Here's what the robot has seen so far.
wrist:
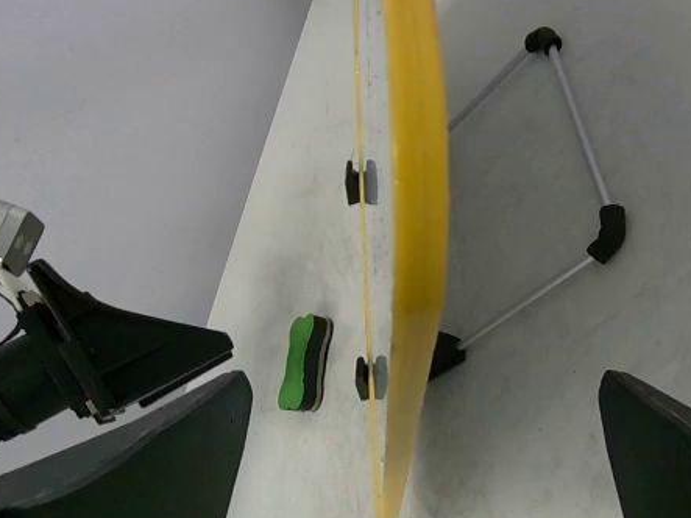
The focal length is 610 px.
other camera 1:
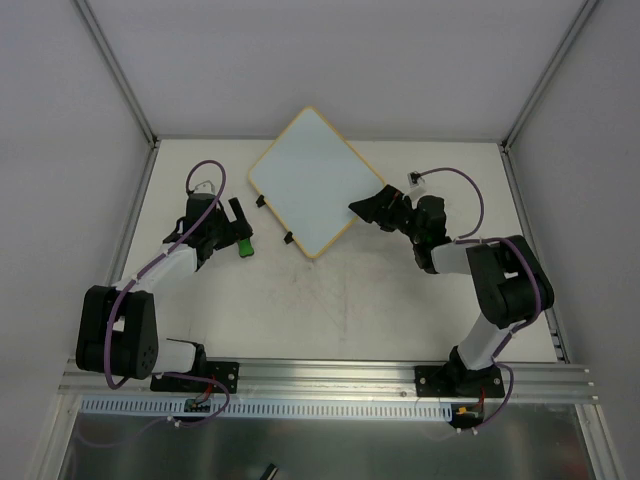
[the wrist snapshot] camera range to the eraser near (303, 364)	446 millimeters
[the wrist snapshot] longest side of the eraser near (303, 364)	72 millimeters
